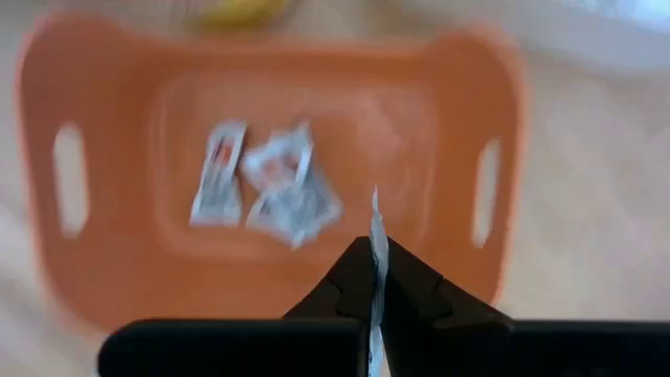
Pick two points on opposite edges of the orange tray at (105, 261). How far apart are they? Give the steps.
Actual size ~ 20.3 cm
Edge pixels: (28, 170), (516, 190)
Size in pixels = sqrt((516 - 28)**2 + (190 - 170)**2) = 488 px
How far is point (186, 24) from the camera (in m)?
0.20
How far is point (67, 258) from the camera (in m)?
0.16
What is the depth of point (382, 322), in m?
0.09
